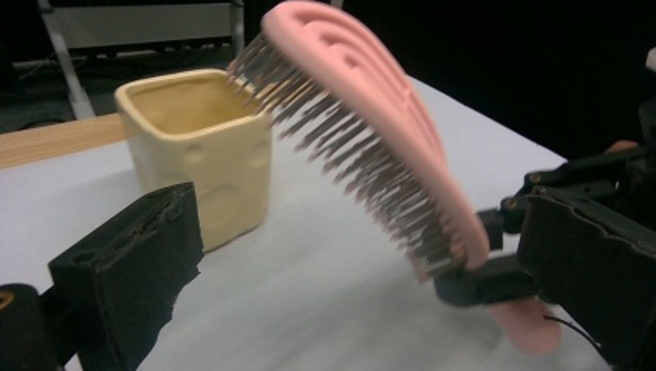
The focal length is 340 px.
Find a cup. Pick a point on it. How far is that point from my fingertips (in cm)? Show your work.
Where the fingertips would meet: pixel (356, 208), depth ≈ 11.4 cm
Cup: pixel (195, 147), depth ≈ 19.5 cm
Forward = object depth − fingertip depth = 19.5 − 11.4 = 8.1 cm
Right of the fingertips ≈ -8.6 cm
Down from the fingertips ≈ -3.0 cm
Total distance = √(forward² + right² + down²) = √(8.1² + (-8.6)² + (-3.0)²) = 12.2 cm
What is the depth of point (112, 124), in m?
0.405
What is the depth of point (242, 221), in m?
0.264
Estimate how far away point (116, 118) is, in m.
0.415
